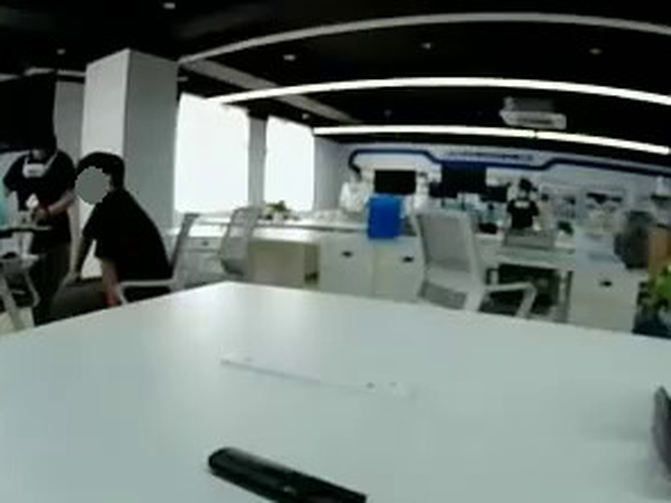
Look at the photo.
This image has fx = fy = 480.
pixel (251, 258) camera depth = 3.22 m
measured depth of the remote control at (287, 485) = 0.36 m
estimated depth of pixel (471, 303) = 2.13 m
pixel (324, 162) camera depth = 5.31 m
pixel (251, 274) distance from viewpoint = 3.23 m
